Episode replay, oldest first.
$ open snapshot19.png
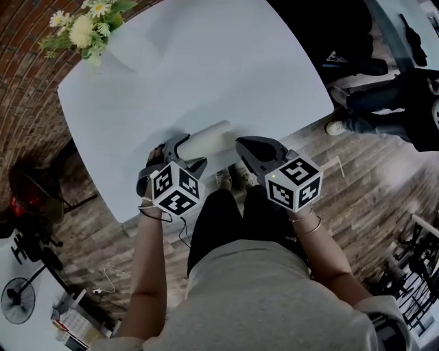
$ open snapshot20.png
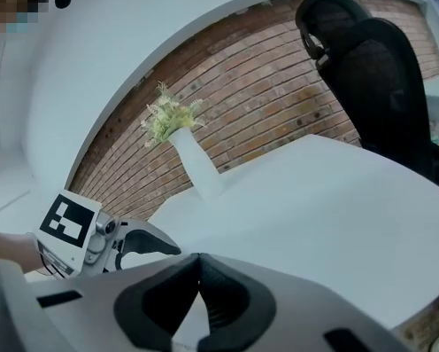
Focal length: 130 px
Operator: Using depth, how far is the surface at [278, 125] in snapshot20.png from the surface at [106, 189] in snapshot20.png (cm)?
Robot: 148.4 centimetres
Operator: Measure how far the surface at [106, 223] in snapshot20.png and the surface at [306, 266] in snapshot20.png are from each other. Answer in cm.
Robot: 24.9 centimetres
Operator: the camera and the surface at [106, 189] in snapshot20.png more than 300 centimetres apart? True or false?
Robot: false
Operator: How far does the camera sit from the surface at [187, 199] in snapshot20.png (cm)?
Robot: 54.5 centimetres
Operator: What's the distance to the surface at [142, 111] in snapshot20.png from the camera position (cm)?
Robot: 71.1 centimetres
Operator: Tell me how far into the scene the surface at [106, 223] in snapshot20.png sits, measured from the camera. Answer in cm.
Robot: 12.5 centimetres
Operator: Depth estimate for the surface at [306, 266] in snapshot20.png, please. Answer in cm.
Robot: 12.6 centimetres
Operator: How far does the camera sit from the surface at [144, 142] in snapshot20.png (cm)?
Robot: 78.6 centimetres
